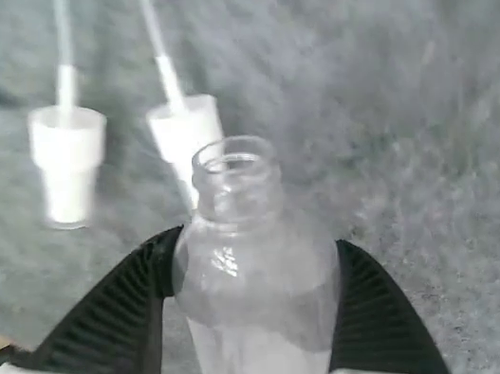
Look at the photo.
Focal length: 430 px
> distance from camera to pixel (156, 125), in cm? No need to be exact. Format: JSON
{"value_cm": 16}
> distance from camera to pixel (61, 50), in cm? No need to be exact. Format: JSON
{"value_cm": 15}
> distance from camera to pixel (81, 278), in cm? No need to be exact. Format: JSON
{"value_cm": 19}
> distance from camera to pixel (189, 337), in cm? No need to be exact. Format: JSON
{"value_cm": 20}
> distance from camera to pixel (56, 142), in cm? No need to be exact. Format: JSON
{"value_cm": 14}
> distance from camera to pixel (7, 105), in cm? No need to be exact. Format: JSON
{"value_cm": 16}
